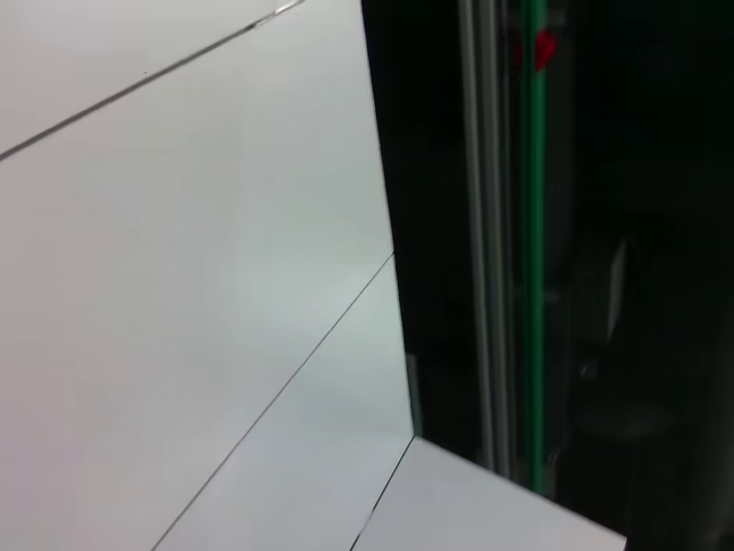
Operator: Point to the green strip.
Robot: 532,229
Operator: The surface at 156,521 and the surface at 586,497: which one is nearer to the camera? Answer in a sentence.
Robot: Looking at the surface at 156,521 and the surface at 586,497, what sits nearer the lens is the surface at 156,521.
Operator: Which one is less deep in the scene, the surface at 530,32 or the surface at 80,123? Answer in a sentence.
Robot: Looking at the surface at 530,32 and the surface at 80,123, the camera sits closer to the surface at 80,123.
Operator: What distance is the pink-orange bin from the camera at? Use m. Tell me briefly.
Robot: I can't see the pink-orange bin here.
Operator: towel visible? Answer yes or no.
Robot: No
